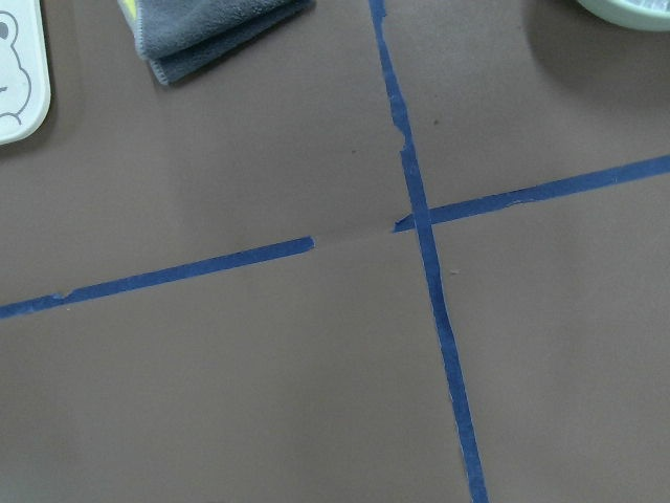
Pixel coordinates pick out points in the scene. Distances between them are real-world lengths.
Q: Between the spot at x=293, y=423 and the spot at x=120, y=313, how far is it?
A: 0.147 m
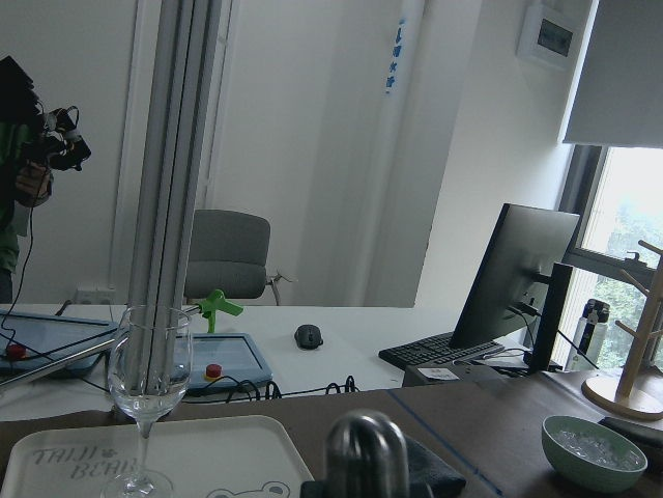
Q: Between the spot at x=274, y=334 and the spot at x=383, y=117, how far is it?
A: 1.705 m
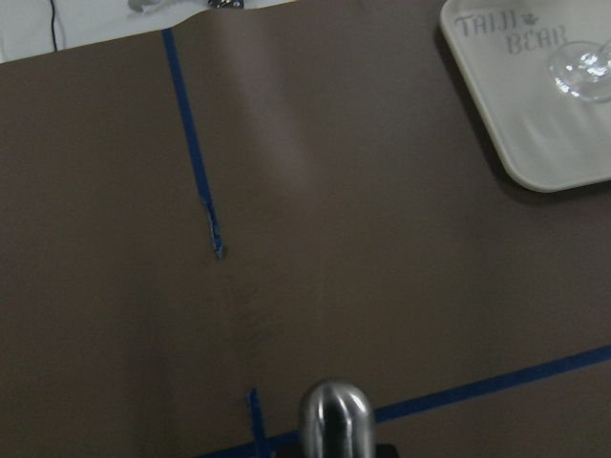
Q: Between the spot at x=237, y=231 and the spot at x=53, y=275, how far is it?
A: 0.151 m
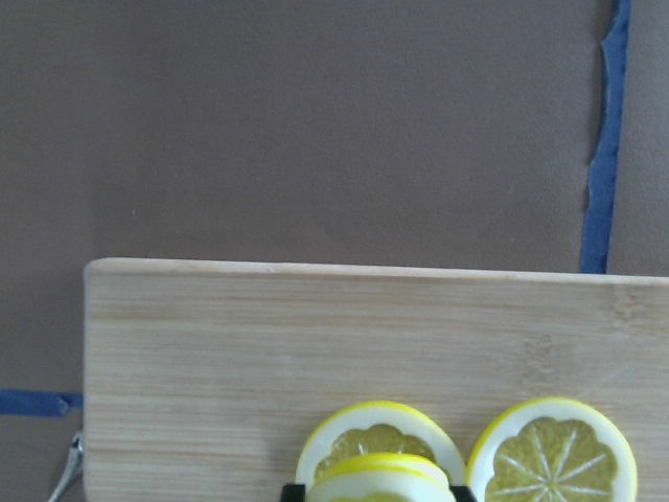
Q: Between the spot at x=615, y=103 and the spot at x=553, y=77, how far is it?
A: 0.024 m
